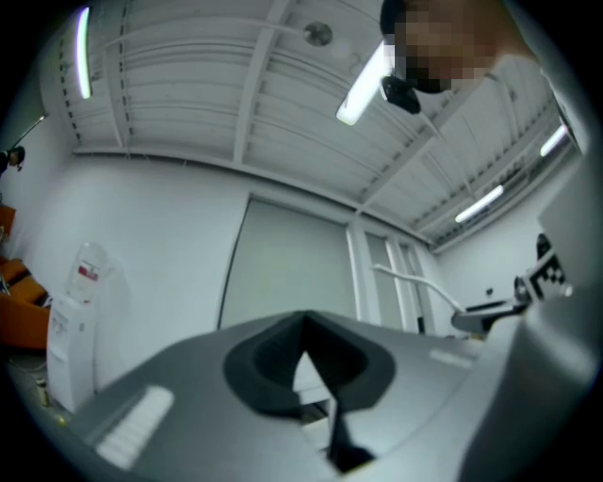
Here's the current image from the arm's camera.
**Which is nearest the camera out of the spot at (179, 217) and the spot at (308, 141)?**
The spot at (179, 217) is closer to the camera.

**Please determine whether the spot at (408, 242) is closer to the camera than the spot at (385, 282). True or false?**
False.

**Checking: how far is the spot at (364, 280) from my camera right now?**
5.5 feet.

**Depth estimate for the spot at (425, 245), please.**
Around 10.3 feet.

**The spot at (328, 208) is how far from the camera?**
That's 6.6 feet.

